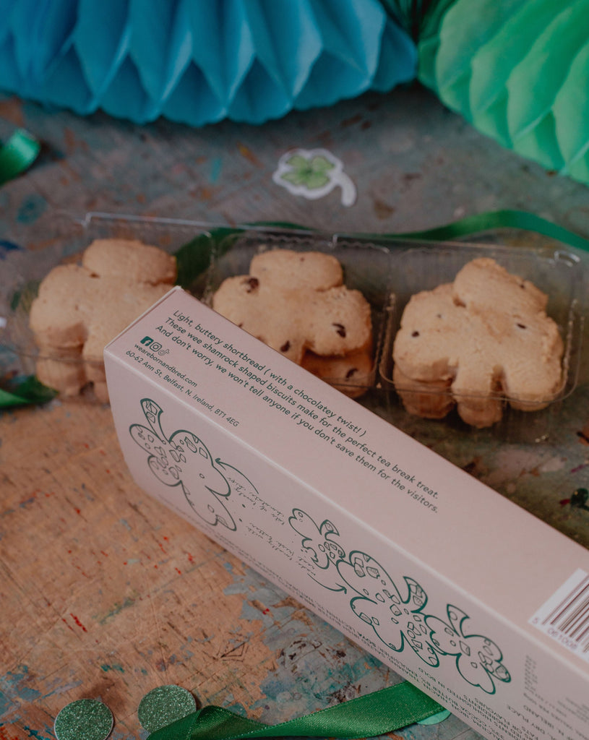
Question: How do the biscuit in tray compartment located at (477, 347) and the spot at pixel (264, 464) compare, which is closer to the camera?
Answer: The spot at pixel (264, 464) is closer.

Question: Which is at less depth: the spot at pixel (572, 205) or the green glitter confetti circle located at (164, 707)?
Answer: The green glitter confetti circle located at (164, 707) is nearer.

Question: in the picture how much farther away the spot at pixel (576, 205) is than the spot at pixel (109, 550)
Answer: Around 8.9cm, I think.

